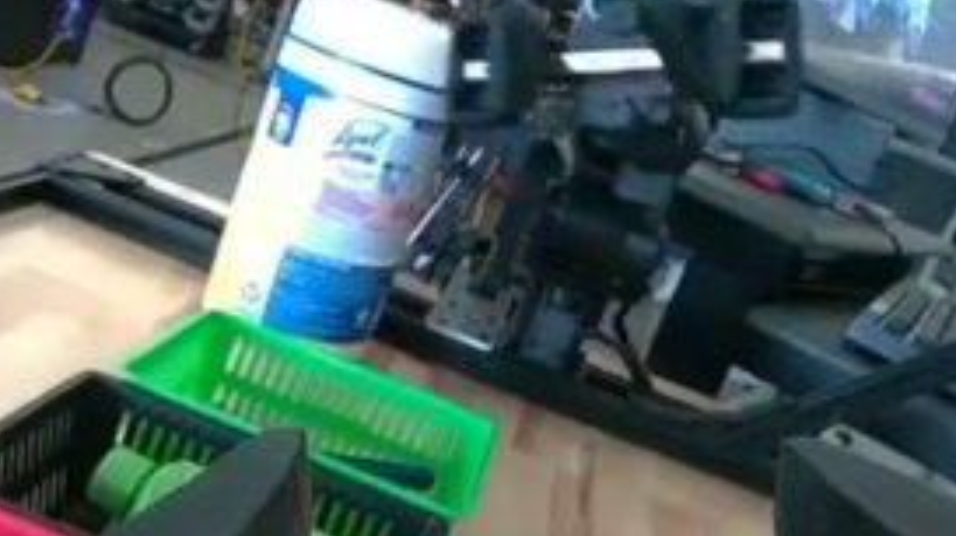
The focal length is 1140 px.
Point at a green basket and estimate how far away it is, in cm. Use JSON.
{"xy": [229, 366], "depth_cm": 58.4}
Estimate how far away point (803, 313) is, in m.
1.13
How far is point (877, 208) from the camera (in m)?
1.39
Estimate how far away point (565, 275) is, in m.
0.79
